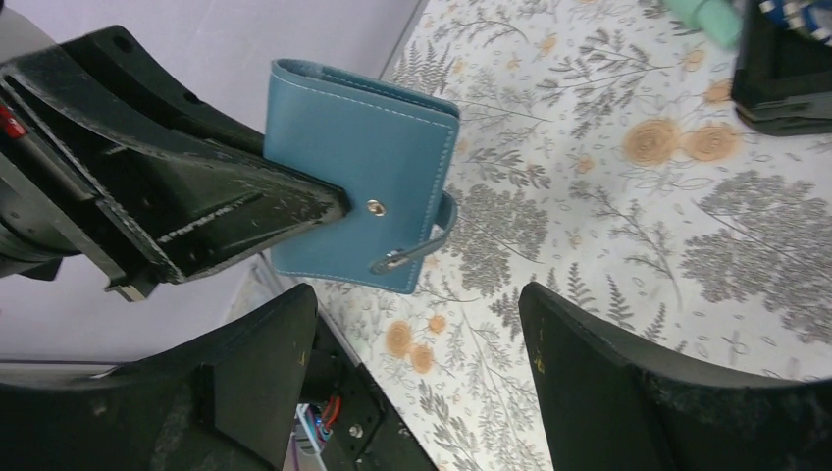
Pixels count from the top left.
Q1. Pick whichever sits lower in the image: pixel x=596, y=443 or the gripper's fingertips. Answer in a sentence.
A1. Pixel x=596, y=443 is lower in the image.

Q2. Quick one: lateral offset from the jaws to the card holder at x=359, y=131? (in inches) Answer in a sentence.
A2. The arm's lateral step to align the jaws with the card holder is 0.9 inches left.

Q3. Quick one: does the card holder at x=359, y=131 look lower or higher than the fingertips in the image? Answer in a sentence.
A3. In the image, the card holder at x=359, y=131 appears higher than the fingertips.

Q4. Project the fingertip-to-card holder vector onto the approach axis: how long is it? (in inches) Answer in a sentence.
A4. Depth-wise, along the approach, the card holder lies in front of the fingers by 2.1 inches.

